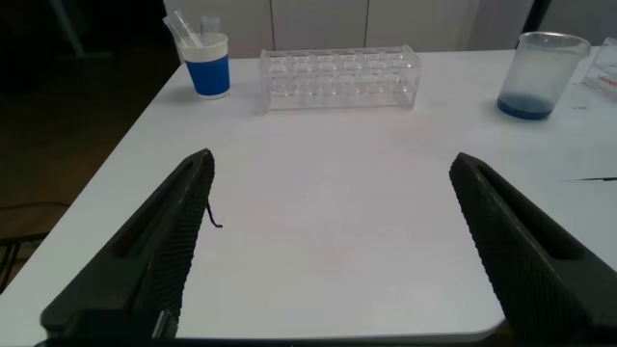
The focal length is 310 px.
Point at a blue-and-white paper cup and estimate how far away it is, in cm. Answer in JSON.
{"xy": [206, 59], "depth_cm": 48.3}
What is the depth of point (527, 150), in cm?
39.8
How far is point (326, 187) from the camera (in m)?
0.356
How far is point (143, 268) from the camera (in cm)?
6.8
